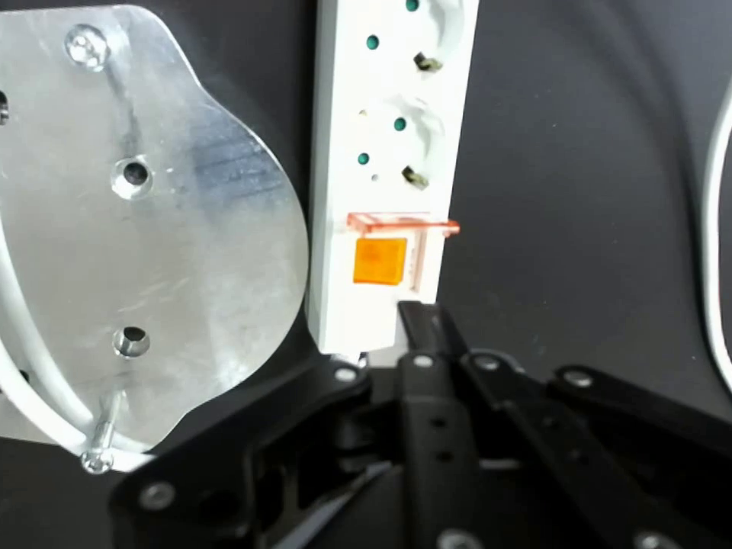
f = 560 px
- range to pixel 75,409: 0.240 metres.
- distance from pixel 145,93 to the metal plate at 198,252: 0.064 metres.
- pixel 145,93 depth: 0.197 metres.
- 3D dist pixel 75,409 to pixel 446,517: 0.219 metres.
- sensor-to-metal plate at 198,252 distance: 0.226 metres.
